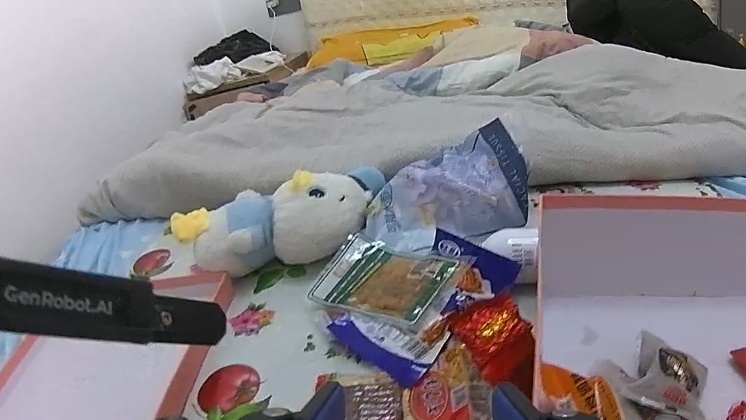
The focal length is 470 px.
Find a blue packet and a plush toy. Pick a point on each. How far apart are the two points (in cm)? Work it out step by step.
Blue packet: at (472, 188), depth ≈ 53.3 cm
Plush toy: at (313, 211), depth ≈ 54.0 cm
Difference across the image ≈ 18.6 cm
Depth difference = 54.0 - 53.3 = 0.7 cm
Total distance = √(difference across the image² + depth difference²) = √(18.6² + 0.7²) = 18.6 cm
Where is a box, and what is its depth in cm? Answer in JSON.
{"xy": [713, 275], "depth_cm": 42.2}
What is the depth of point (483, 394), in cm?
36.0
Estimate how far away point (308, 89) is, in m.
1.181
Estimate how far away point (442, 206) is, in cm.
55.6
